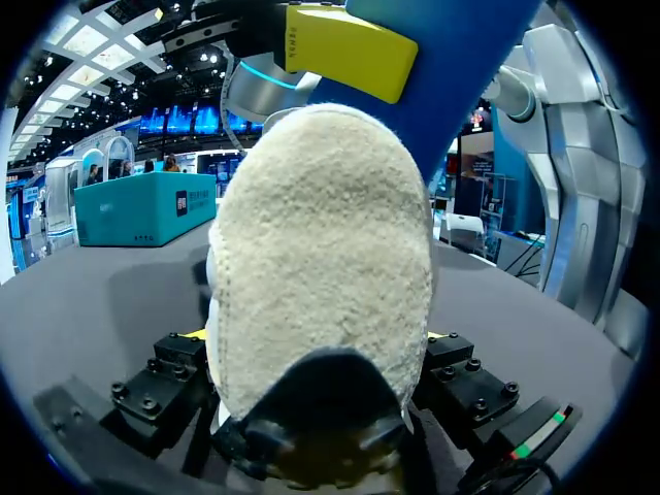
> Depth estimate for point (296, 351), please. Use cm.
4.4 cm.
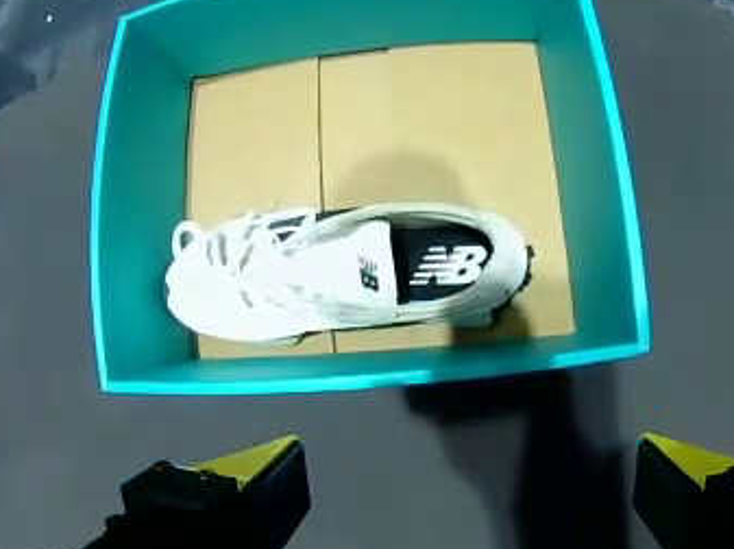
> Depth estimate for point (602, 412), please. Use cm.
36.5 cm.
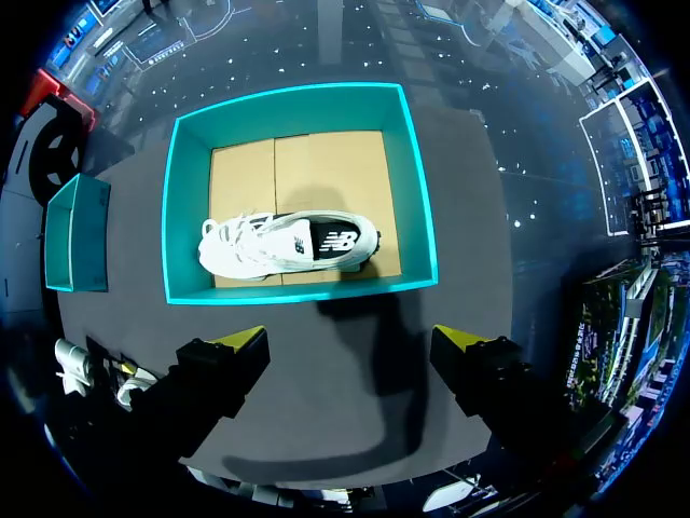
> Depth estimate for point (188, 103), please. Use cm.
39.3 cm.
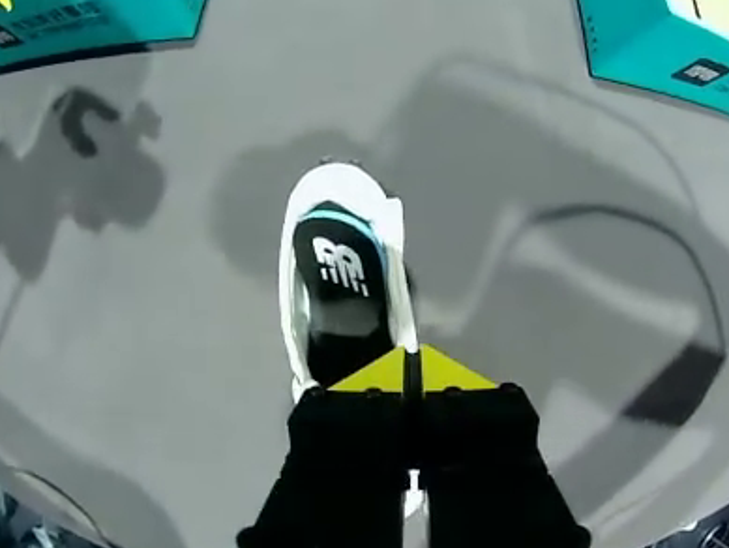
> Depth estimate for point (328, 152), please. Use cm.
32.8 cm.
